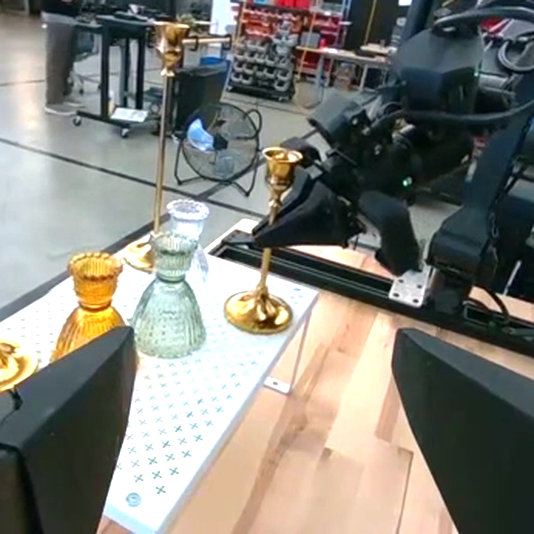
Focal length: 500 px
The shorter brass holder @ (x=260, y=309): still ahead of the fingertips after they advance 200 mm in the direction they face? Yep
